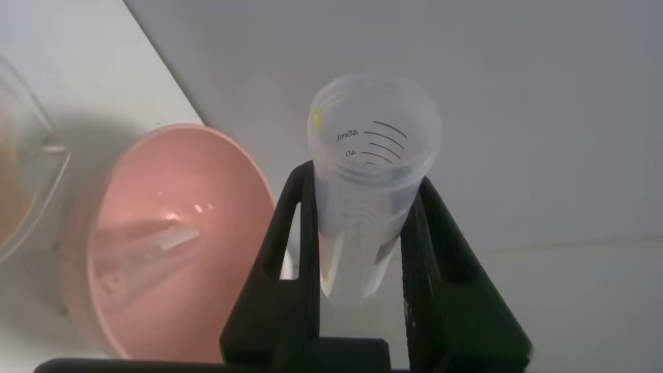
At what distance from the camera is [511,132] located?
0.258 m

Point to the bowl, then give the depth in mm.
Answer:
(207, 197), 252 mm

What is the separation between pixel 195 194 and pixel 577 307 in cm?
41.5

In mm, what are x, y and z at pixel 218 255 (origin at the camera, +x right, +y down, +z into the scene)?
(-88, 52, 268)

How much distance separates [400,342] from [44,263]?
450mm

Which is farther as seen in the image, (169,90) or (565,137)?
(169,90)

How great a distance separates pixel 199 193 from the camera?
24.8 centimetres

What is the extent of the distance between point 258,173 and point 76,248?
4.99 inches

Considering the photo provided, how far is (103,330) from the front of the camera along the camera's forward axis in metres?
0.139

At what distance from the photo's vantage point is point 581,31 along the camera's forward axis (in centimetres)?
20.7

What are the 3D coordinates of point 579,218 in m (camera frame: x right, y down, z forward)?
(0.222, 0.025, 0.295)

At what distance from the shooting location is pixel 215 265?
0.872 ft

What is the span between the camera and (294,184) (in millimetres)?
112

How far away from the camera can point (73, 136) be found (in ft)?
0.680

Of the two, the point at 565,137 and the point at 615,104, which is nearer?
the point at 615,104

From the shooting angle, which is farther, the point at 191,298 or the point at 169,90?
the point at 169,90

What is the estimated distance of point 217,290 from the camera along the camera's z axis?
259mm

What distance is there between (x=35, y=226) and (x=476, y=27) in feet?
0.948
